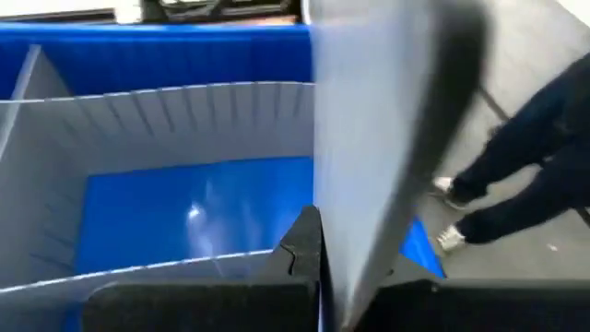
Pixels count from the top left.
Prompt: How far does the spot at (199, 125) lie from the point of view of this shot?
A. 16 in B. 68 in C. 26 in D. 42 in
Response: A

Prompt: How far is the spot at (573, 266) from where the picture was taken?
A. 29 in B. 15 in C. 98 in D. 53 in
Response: D

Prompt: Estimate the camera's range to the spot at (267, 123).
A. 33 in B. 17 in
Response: B

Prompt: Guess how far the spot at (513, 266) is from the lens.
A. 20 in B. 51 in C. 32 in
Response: B

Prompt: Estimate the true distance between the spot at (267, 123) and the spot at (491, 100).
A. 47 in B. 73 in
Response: B

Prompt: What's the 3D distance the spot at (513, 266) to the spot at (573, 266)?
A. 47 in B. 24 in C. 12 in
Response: C

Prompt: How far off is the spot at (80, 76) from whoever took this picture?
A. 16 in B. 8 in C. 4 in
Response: A

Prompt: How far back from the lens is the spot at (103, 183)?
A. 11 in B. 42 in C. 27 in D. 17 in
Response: D

